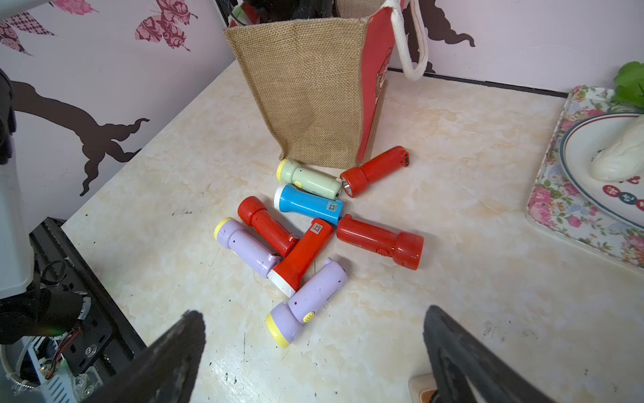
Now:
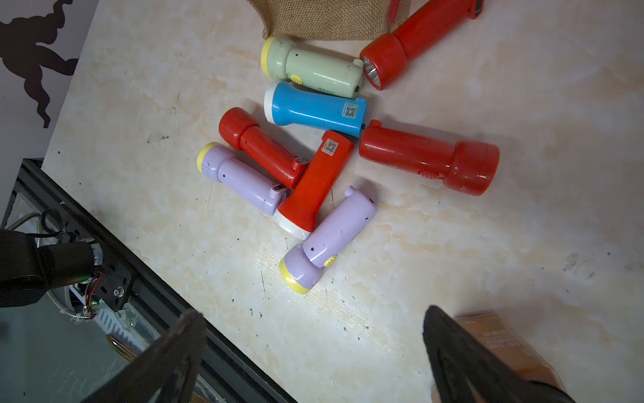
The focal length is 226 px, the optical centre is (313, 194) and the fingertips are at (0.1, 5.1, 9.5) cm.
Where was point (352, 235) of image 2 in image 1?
[328, 295]
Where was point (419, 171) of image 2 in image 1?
[376, 249]
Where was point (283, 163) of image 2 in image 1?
[281, 236]
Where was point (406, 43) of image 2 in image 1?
[367, 174]
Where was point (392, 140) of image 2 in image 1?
[358, 226]
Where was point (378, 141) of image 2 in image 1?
[349, 227]
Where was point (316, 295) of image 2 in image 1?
[292, 357]
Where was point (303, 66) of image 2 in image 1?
[303, 177]
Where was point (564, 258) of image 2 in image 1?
[482, 325]
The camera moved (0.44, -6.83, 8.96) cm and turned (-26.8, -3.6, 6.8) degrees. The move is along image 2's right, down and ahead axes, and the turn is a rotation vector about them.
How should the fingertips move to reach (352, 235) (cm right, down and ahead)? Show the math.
In image 1: (328, 295)
Lens distortion: small, but non-square pixels can throw off triangulation
Depth ≈ 23.7 cm
Right of the camera ≈ 4.0 cm
Down from the camera ≈ 4.1 cm
Offset = (right, down, depth) − fingertips = (4.0, 4.1, 23.7) − (0.1, 5.1, 9.5) = (3.9, -1.0, 14.2) cm
Between the fingers? no
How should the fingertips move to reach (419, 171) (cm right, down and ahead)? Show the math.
In image 1: (376, 249)
Lens distortion: small, but non-square pixels can throw off triangulation
Depth ≈ 22.4 cm
Right of the camera ≈ 10.5 cm
Down from the camera ≈ -2.1 cm
Offset = (right, down, depth) − fingertips = (10.5, -2.1, 22.4) − (0.1, 5.1, 9.5) = (10.4, -7.2, 12.9) cm
Between the fingers? no
